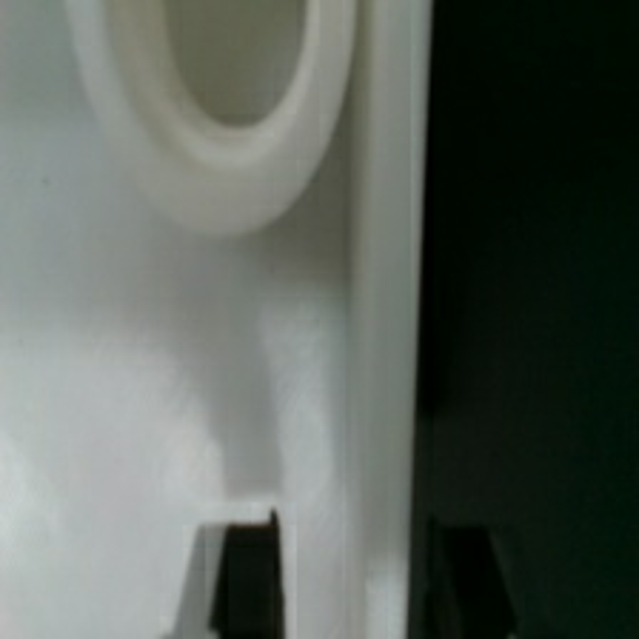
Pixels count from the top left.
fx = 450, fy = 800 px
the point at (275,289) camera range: 9.0 cm
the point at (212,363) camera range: 9.3 cm
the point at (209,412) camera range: 9.5 cm
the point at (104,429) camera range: 9.4 cm
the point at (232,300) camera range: 9.0 cm
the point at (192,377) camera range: 9.3 cm
